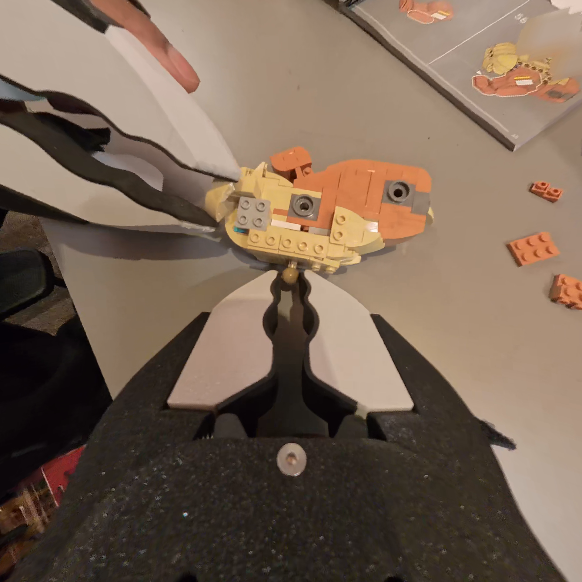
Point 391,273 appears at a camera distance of 157 mm.
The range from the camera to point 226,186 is 112 mm.
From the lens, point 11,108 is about 106 mm away.
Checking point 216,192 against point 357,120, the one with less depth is point 216,192.
